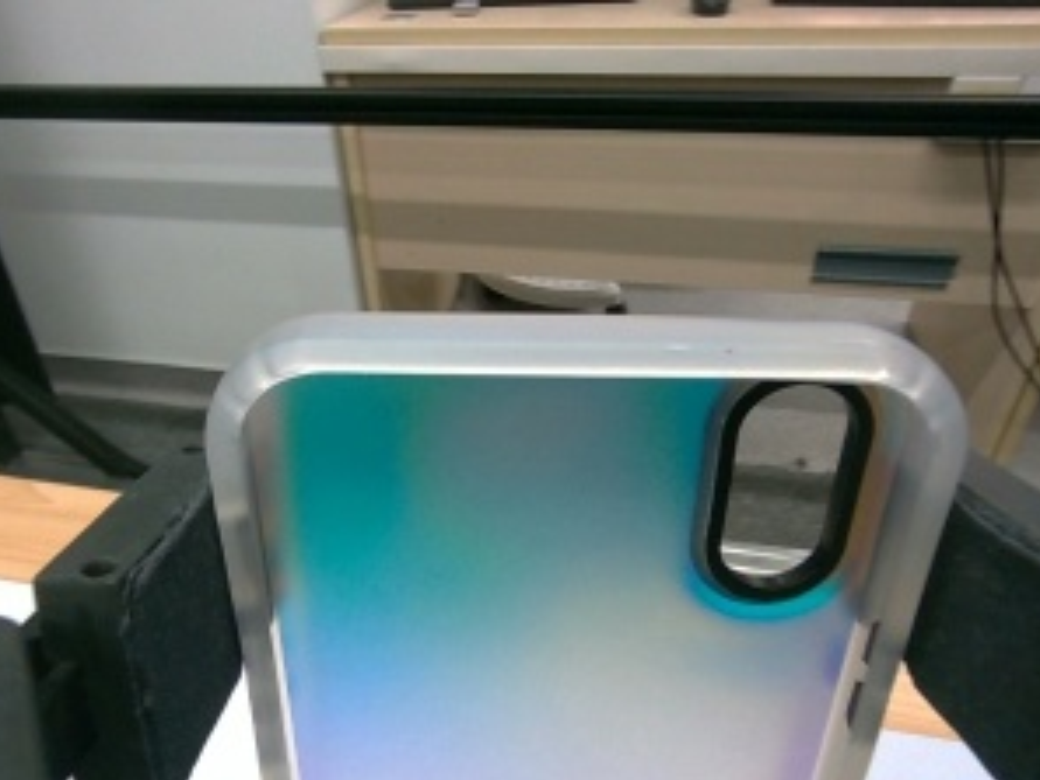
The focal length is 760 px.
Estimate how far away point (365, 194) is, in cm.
138.0
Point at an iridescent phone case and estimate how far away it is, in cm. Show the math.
Pixel: (534, 673)
Edges: (232, 577), (922, 577)
Size in the image = 922 − 232 = 690 px
True size ≈ 7.0 cm
Distance from the camera = focal length × true size ÷ size in the image = 760 × 7.0 ÷ 690 = 7.7 cm
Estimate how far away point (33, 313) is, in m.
1.677
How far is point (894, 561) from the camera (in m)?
0.077
